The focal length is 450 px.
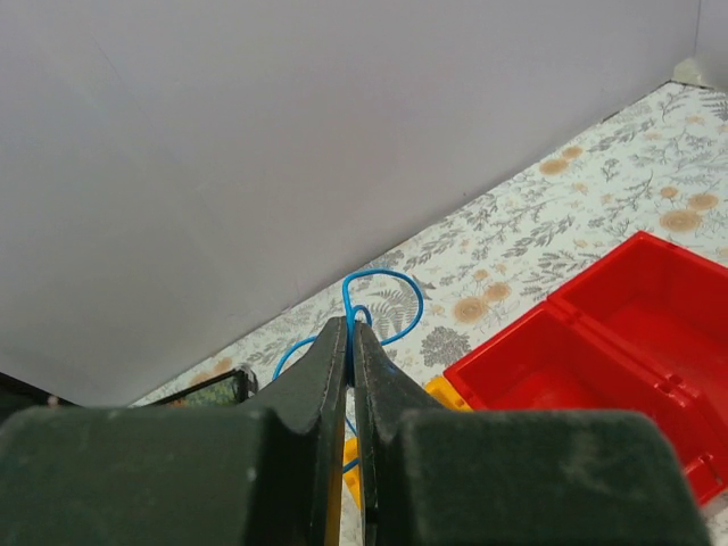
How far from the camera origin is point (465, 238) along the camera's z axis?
634mm

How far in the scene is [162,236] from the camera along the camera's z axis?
539 mm

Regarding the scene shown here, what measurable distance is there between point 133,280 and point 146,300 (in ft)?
0.12

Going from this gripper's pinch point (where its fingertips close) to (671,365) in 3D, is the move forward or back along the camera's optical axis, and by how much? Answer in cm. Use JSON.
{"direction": "forward", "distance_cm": 25.5}

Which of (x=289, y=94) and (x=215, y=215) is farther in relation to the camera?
(x=215, y=215)

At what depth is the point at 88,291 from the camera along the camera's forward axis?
54.1 centimetres

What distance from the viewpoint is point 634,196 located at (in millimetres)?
568

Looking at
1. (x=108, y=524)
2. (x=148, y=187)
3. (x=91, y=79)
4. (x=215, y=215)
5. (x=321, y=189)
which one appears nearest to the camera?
(x=108, y=524)

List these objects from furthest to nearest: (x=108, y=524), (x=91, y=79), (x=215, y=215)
1. (x=215, y=215)
2. (x=91, y=79)
3. (x=108, y=524)

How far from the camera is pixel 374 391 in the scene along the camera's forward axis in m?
0.08

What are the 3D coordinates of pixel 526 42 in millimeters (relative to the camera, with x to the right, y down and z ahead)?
(229, -313, 591)

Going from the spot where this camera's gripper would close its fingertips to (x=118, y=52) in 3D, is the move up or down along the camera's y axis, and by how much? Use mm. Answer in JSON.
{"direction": "up", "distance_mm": 235}

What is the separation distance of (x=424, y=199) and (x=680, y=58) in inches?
19.25

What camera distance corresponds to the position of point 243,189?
1.791ft

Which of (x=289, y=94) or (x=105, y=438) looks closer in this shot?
(x=105, y=438)

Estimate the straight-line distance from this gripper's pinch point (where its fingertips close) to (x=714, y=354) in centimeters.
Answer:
41.2

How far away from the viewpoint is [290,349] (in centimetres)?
61.2

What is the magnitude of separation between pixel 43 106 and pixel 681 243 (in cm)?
68.1

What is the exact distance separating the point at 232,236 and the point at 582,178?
1.617ft

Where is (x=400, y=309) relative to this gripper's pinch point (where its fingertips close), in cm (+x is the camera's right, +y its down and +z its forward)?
(6.1, 2.5, 43.6)

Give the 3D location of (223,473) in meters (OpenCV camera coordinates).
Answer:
(-0.010, 0.015, 0.035)

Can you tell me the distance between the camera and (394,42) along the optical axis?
522 mm

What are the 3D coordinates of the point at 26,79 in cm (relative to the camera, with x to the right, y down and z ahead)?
(-30.6, -18.5, 41.1)

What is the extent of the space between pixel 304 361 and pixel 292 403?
24 millimetres

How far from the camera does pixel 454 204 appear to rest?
0.69 meters

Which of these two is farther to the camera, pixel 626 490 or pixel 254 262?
pixel 254 262

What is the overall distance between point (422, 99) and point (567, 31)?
233mm
